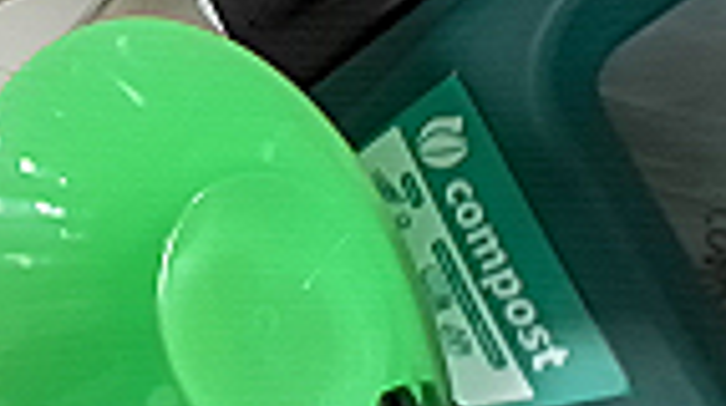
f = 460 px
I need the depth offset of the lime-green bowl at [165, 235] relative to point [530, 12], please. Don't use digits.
seven centimetres
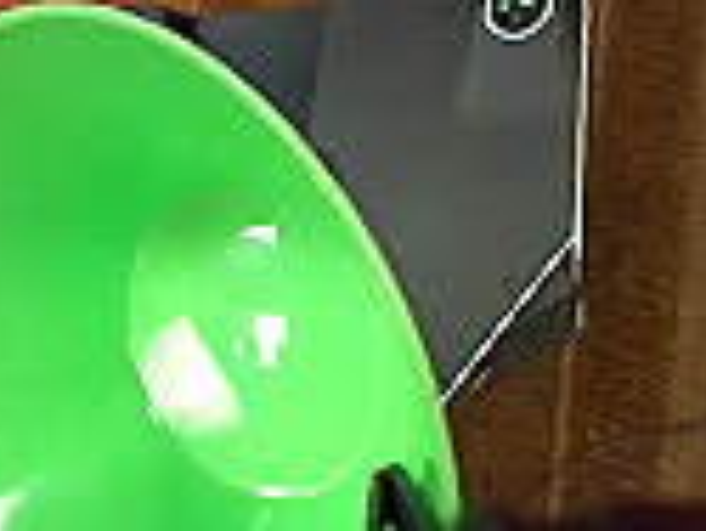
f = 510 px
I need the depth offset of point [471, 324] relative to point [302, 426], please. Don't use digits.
twenty-one centimetres
